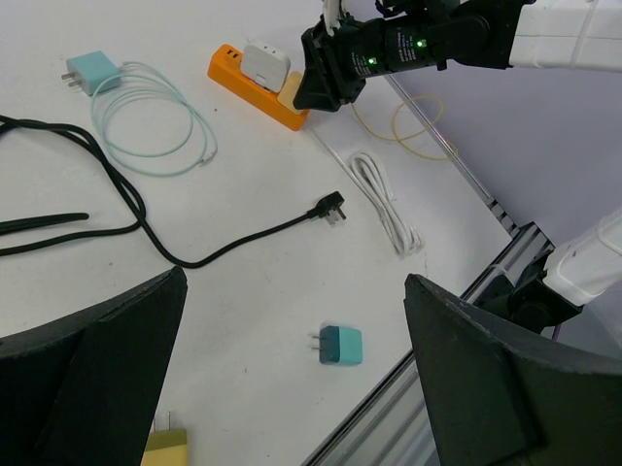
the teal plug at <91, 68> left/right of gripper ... left
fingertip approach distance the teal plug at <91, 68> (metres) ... 0.355
